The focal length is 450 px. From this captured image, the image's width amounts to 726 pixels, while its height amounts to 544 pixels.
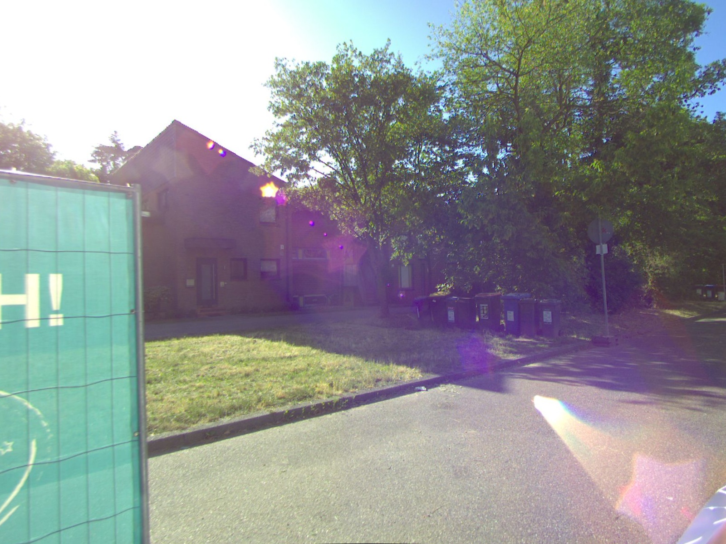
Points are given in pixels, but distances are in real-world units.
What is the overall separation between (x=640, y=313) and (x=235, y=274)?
17597 mm

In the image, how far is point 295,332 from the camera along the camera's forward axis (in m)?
13.1

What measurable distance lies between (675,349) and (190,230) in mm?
18811

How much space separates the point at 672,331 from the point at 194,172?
19.5m

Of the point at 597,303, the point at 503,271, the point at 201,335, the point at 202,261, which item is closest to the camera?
the point at 201,335

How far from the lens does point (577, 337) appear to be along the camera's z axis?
34.8ft

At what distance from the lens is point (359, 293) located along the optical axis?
99.3ft

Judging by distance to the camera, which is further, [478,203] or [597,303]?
[597,303]

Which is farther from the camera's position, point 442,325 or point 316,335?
point 442,325

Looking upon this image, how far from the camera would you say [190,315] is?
797 inches

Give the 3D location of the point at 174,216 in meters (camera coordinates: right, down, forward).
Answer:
(-8.53, -2.45, 20.56)

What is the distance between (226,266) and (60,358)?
42.3 ft

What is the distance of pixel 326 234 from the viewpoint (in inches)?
1113

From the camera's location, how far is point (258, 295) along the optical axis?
75.4 ft

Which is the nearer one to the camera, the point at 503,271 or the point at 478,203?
the point at 478,203

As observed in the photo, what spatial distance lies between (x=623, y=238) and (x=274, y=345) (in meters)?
13.3

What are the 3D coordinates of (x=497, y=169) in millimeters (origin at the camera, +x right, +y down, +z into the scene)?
(2853, -2098, 9497)

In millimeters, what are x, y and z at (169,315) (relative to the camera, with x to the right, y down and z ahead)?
(-8266, 1764, 19369)

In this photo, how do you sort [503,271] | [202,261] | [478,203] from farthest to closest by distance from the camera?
[202,261] → [503,271] → [478,203]

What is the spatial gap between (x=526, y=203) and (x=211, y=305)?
15699 millimetres

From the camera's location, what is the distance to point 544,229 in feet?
34.2

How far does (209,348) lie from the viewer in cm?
1002

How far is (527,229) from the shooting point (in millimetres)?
10147
